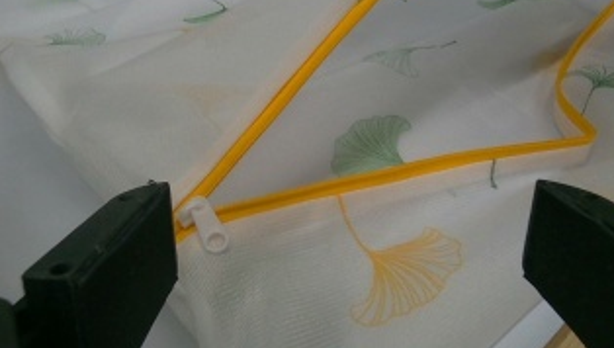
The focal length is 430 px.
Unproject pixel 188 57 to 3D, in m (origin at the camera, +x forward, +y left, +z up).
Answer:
(0.261, 0.073, 0.071)

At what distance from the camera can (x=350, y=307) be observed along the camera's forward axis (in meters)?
0.15

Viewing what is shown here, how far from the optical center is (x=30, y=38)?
0.891ft

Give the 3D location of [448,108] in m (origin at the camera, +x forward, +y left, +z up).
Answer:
(0.236, -0.079, 0.036)

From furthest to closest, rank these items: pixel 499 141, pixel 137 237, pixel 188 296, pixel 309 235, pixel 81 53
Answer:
1. pixel 81 53
2. pixel 499 141
3. pixel 309 235
4. pixel 188 296
5. pixel 137 237

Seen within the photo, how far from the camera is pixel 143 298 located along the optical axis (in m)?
0.08

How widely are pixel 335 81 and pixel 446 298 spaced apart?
0.14 meters

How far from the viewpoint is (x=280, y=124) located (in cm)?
22.2

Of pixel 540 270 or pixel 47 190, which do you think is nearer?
pixel 540 270

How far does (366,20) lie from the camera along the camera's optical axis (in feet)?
1.00

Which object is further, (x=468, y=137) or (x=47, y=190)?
(x=468, y=137)

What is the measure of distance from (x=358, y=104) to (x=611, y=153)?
0.432ft

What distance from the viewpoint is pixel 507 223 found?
0.18 metres

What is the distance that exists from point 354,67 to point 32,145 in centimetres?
18.1

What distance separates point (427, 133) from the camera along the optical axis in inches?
8.69

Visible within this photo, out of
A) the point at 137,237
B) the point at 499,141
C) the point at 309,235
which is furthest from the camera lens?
the point at 499,141

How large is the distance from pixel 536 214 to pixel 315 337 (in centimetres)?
8.6

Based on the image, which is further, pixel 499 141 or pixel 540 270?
pixel 499 141

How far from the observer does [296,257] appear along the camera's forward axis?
0.548 feet

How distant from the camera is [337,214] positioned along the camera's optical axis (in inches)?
7.08

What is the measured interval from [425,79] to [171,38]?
0.541 feet

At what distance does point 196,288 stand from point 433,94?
17.1cm

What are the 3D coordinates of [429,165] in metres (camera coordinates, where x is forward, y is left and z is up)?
(0.200, -0.058, 0.004)
